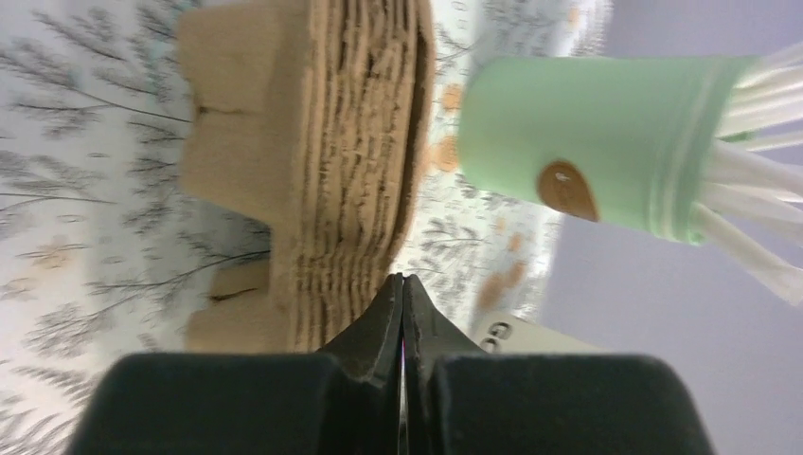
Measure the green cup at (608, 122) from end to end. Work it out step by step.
Real size ≈ 15.5 cm
Endpoints: (468, 87), (709, 148)
Size in pixels = √((709 - 468)² + (148 - 87)²) = 249 px
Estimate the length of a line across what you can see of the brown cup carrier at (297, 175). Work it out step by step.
Real size ≈ 8.3 cm
Endpoints: (181, 178), (421, 173)
Size in pixels = √((421 - 181)² + (178 - 173)²) = 240 px
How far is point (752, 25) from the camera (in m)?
0.380
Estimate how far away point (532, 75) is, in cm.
26.8
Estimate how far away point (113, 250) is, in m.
0.175
